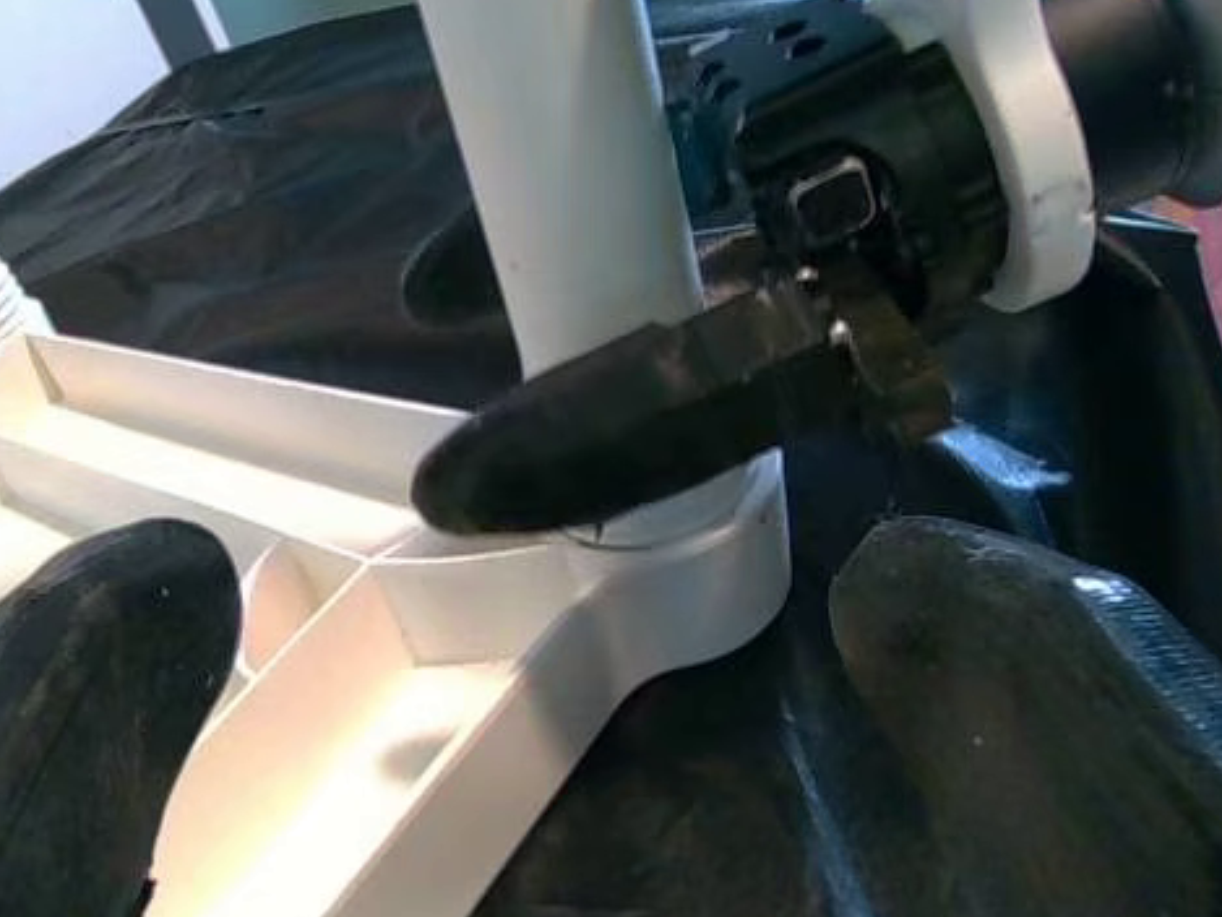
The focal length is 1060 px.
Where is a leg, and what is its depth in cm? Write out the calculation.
Position in the image: (532, 95)
Edge pixels: (449, 107), (652, 49)
Span in the image = sqrt((652 - 449)^2 + (107 - 49)^2) = 211 px
Physical span: about 3.3 cm
Depth = focal length * physical span / span in the image = 1060 * 3.3 / 211 = 16.6 cm
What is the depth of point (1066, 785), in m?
0.068
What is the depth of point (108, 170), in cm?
68.1
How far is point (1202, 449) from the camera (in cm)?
25.0
